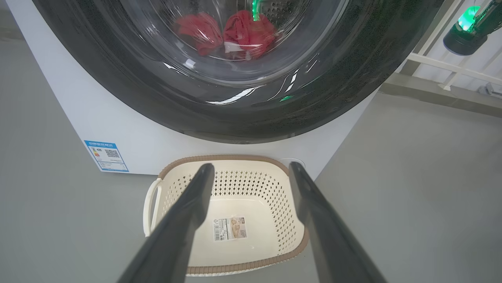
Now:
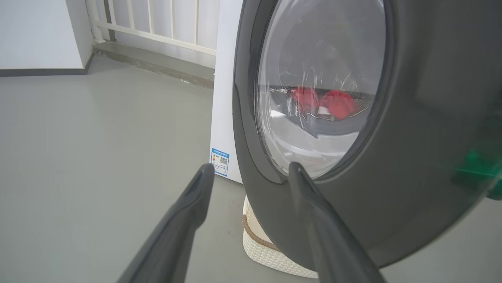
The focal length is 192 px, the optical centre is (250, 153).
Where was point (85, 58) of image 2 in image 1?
out of view
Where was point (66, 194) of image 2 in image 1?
out of view
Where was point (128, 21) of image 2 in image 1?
out of view
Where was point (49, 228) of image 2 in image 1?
out of view
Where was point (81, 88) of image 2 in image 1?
out of view
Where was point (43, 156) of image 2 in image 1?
out of view
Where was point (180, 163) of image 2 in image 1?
[56, 171]
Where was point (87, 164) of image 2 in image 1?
out of view
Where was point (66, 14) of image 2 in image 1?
out of view
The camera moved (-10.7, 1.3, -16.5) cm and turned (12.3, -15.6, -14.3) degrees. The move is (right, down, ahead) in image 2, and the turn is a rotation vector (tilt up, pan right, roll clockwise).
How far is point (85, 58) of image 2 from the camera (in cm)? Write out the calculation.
In image 1: out of view, so can't triangulate
Depth by eye ≈ 133.1 cm
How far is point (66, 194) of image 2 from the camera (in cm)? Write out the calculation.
In image 1: out of view, so can't triangulate
Depth by eye ≈ 59.2 cm
